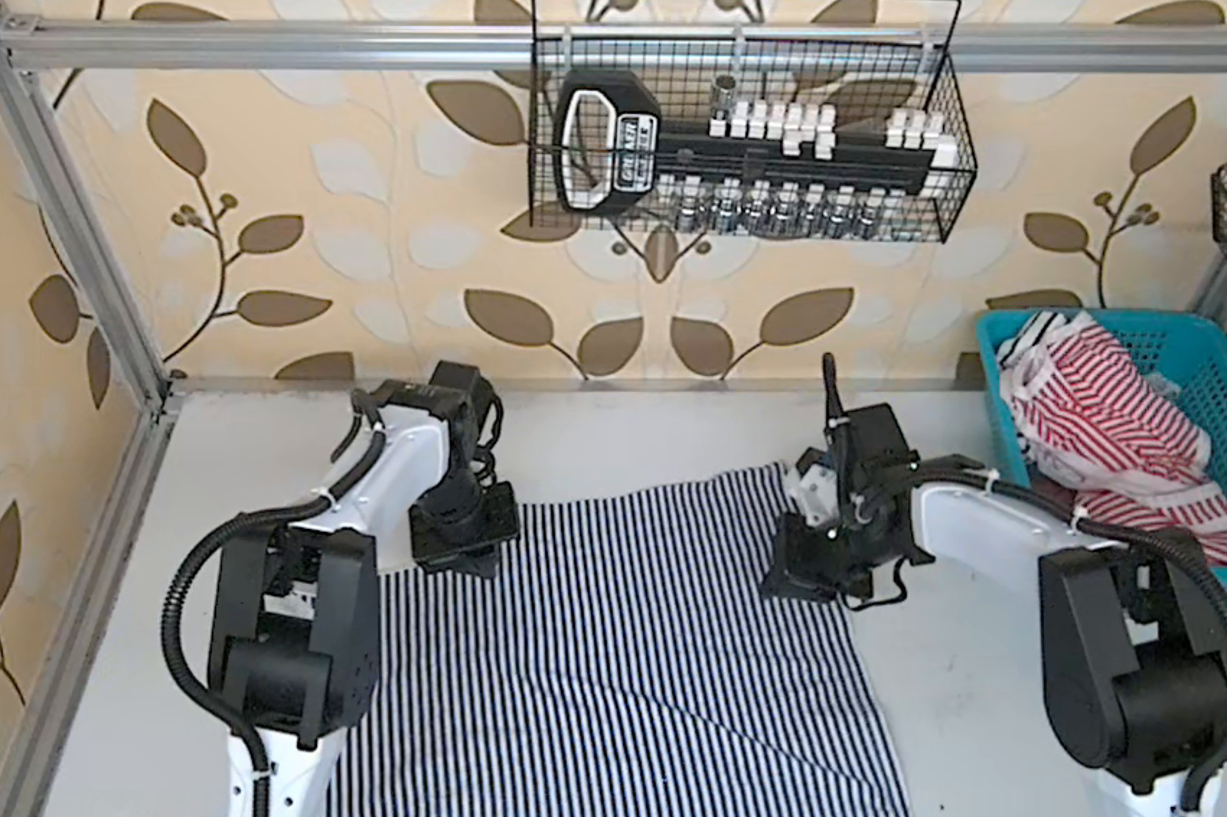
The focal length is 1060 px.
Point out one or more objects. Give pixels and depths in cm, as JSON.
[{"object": "black white tool rack", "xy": [743, 169], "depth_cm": 85.8}]
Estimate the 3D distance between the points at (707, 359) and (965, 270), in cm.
29.7
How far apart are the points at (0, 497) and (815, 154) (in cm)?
79.2
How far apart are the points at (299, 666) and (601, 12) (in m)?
0.62
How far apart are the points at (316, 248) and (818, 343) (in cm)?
56.5
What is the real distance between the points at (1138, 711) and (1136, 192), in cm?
68.5
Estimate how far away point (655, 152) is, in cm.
85.4
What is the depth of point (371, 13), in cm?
92.6
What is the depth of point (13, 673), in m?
1.00
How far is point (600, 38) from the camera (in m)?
0.92
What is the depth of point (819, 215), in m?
0.90
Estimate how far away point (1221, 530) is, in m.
1.01
